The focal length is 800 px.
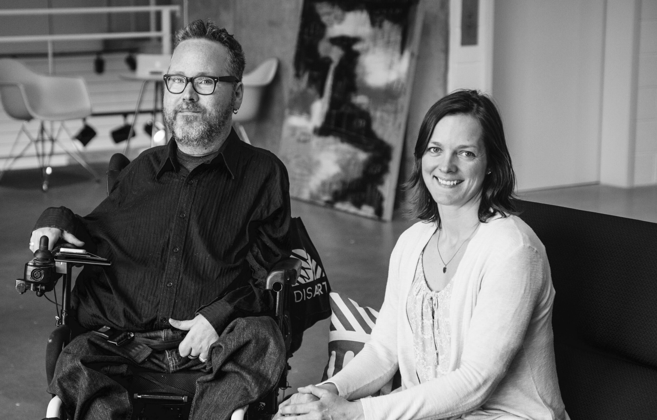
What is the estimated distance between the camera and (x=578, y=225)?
6.44 feet

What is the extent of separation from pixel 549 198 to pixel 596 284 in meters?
4.76

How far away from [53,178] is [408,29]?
156 inches

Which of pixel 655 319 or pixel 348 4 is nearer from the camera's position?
pixel 655 319

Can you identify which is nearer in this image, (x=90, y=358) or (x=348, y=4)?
(x=90, y=358)

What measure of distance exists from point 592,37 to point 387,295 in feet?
18.3

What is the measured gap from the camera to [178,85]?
2.30 metres

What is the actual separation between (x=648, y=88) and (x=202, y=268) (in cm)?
576

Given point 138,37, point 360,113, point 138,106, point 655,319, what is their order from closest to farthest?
point 655,319 → point 360,113 → point 138,106 → point 138,37

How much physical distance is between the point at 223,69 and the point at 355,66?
3.96 m

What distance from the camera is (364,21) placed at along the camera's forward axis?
6117 millimetres

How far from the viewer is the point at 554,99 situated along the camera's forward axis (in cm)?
674

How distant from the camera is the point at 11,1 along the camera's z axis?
10.6 meters

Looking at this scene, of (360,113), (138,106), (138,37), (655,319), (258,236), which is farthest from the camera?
(138,37)

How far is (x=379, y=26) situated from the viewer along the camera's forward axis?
5.98 metres

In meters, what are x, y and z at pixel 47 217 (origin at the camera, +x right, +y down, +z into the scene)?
(-0.79, 0.02, 2.25)

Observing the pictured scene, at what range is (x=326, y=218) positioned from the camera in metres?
6.09

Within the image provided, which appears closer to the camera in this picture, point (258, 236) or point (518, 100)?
point (258, 236)

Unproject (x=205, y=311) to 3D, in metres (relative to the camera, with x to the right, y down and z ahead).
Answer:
(-0.33, 0.27, 2.12)

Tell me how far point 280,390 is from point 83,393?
1.57 metres

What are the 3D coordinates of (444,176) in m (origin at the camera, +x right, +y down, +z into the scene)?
(0.26, -0.08, 1.81)

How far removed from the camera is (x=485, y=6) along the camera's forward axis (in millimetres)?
5957

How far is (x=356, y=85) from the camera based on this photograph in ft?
20.2
